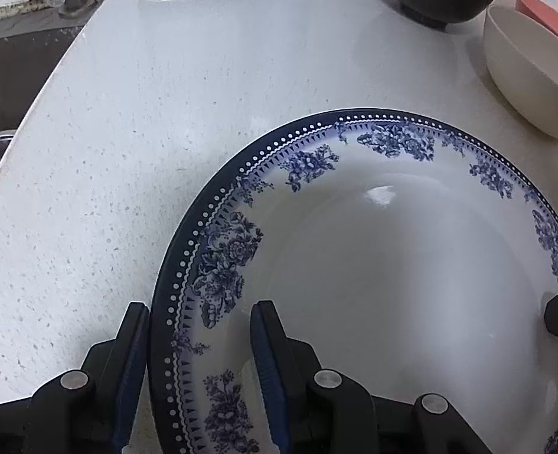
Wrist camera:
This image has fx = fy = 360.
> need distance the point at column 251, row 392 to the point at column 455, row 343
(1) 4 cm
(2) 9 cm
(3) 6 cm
(2)
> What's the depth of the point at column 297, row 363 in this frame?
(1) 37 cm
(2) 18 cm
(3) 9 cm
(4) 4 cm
(3)
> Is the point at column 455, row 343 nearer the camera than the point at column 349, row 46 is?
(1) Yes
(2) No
(1)
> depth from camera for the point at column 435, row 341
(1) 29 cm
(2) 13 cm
(2)
